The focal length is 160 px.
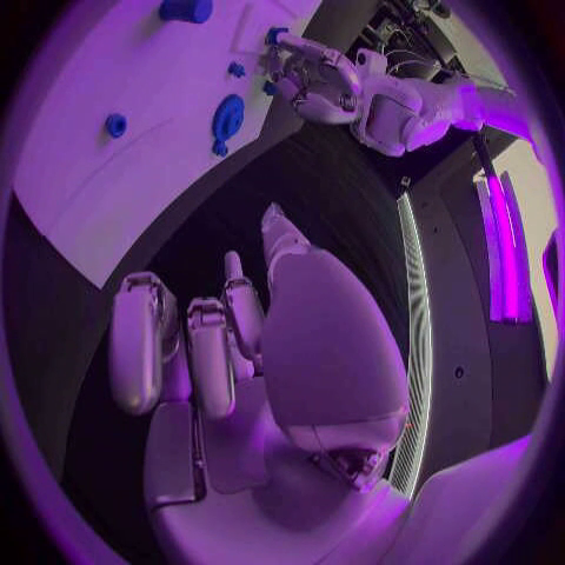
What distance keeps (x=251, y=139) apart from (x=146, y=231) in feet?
0.869

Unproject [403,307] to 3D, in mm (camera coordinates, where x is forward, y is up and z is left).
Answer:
(1179, -182, -1136)

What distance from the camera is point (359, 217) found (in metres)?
1.219

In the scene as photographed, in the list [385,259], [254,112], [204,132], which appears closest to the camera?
[204,132]

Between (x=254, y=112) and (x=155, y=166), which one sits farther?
(x=254, y=112)

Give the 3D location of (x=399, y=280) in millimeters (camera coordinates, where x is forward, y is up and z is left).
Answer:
(1270, 17, -1168)

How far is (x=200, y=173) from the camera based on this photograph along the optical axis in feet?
0.708

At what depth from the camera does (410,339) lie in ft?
3.486

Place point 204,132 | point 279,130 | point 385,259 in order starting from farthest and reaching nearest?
point 385,259, point 279,130, point 204,132

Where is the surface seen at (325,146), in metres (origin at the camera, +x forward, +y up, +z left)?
(1.364, 1.127, -0.482)

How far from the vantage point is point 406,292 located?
1.284 m

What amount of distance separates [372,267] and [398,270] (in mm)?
515

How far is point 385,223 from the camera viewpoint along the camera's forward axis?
1.481 metres

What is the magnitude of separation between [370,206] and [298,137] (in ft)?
2.940

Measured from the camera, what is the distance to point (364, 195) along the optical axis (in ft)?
4.624

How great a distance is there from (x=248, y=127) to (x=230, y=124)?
0.109 metres

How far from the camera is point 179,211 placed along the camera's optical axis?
0.232m

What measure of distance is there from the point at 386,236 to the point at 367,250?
0.516 meters

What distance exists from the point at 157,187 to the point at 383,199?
2289 millimetres

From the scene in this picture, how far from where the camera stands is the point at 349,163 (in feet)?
4.943

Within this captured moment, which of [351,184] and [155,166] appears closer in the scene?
[155,166]

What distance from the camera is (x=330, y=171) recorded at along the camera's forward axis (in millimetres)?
1218

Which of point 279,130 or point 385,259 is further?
point 385,259
